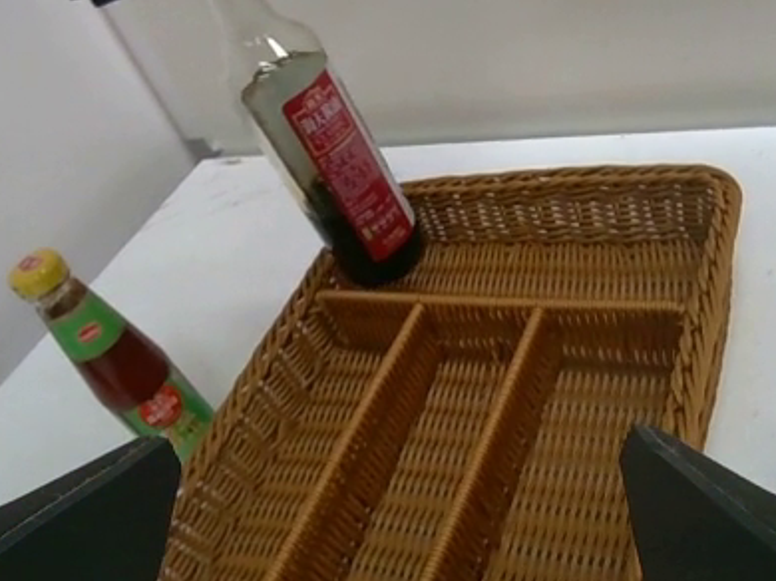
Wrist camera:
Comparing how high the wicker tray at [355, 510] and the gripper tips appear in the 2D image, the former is lower.
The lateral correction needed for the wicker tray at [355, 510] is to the left.
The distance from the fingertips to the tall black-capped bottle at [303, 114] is 13.4 inches.
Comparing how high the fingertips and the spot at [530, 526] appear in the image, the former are higher.
